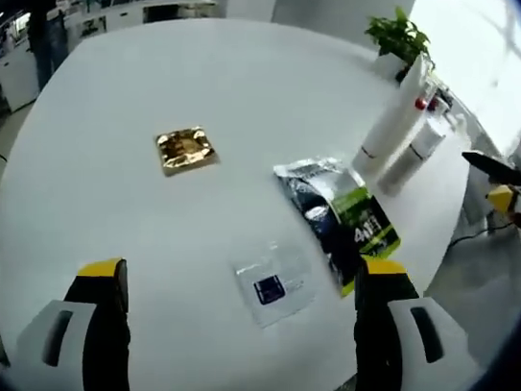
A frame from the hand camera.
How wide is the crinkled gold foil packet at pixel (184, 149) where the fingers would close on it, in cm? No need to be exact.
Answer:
It measures about 6 cm.
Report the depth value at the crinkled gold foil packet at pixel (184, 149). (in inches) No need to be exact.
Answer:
Estimated at 9 in.
